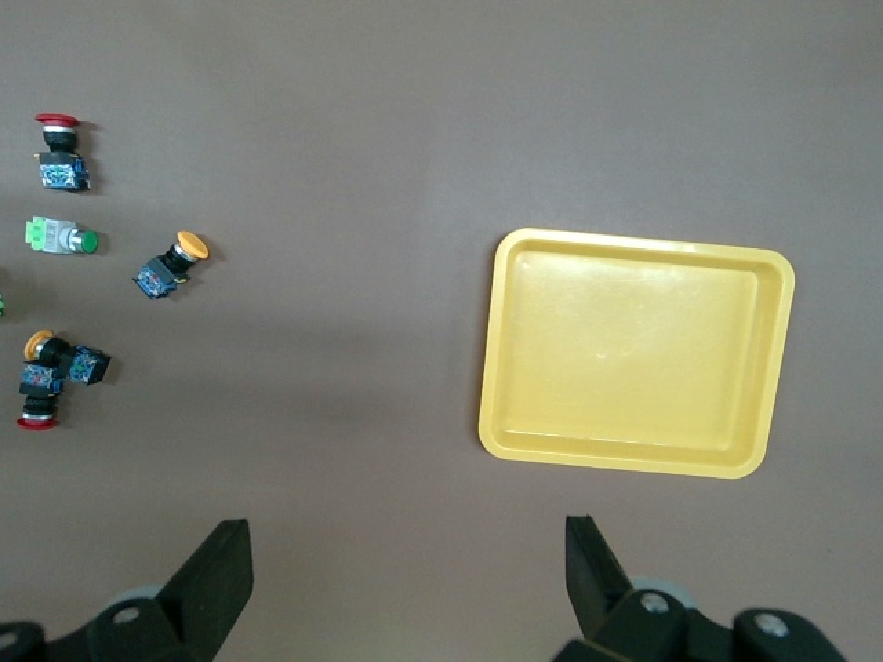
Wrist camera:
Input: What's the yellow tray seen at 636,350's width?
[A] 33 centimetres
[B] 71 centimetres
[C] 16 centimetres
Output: A
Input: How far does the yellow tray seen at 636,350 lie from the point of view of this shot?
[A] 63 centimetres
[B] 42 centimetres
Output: A
